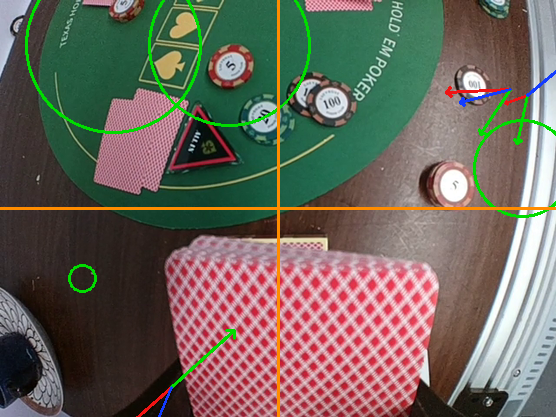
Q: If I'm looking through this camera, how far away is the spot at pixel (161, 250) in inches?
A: 10.1 inches
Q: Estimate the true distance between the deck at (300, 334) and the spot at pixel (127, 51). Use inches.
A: 12.5 inches
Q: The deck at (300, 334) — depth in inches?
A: 2.4 inches
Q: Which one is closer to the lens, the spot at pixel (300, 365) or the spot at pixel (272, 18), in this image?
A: The spot at pixel (300, 365)
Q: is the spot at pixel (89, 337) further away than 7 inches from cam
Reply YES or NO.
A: YES
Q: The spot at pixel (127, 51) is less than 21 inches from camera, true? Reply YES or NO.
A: YES
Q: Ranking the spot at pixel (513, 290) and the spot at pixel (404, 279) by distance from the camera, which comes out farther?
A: The spot at pixel (513, 290)
